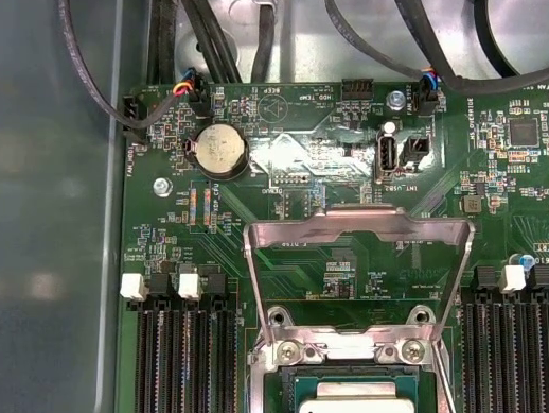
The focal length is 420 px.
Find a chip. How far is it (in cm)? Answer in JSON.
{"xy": [524, 135], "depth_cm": 17.0}
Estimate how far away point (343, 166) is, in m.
0.169
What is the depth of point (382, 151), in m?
0.160
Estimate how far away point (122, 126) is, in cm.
16.9
